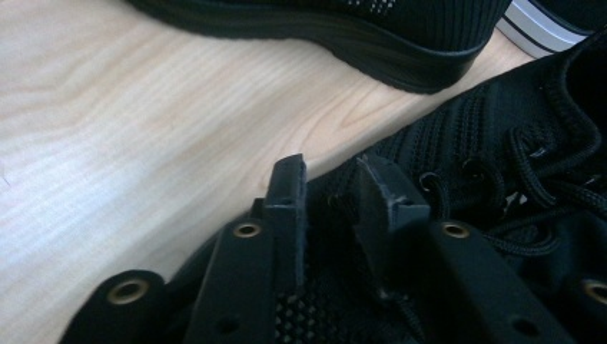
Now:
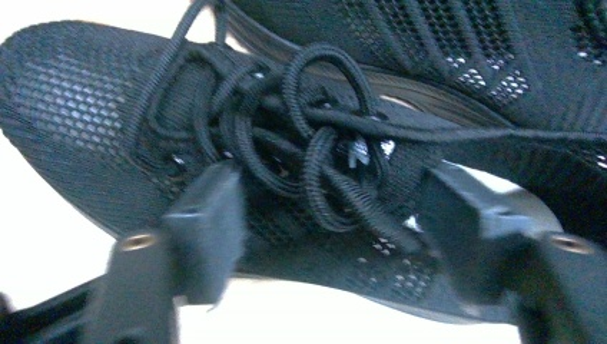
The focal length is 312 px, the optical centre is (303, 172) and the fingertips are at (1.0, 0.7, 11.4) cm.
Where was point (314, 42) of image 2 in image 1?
out of view
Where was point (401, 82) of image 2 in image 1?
[303, 18]
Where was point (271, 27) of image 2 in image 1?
out of view
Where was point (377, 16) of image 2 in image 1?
out of view
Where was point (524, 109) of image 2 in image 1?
[402, 17]
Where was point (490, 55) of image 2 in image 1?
out of view
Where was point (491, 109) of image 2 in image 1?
[377, 25]
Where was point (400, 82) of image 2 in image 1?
[303, 18]
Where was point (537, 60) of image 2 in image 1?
out of view
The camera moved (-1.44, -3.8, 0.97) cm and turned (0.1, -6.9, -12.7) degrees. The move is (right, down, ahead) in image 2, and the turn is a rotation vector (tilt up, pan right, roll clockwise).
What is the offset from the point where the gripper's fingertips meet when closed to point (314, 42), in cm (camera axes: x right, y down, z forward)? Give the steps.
Same point in image 1: out of view, so can't triangulate
Estimated depth ≈ 16.7 cm
Right of the camera = (x - centre x) * depth / focal length = (314 - 303) * 16.7 / 312 = 0.6 cm
Down from the camera = (y - centre y) * depth / focal length = (42 - 172) * 16.7 / 312 = -7.0 cm
From the fingertips = (right, down, depth) - fingertips = (0.6, -7.0, 16.7) - (1.0, 0.7, 11.4) = (-0.4, -7.7, 5.3) cm
Would closing now pinch that exact spot? no
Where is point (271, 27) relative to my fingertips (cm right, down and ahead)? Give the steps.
Same point in image 1: out of view, so can't triangulate
Estimated depth ≈ 17.1 cm
Right of the camera = (x - centre x) * depth / focal length = (271 - 303) * 17.1 / 312 = -1.8 cm
Down from the camera = (y - centre y) * depth / focal length = (27 - 172) * 17.1 / 312 = -7.9 cm
From the fingertips = (right, down, depth) - fingertips = (-1.8, -7.9, 17.1) - (1.0, 0.7, 11.4) = (-2.8, -8.6, 5.7) cm
Would closing now pinch that exact spot? no
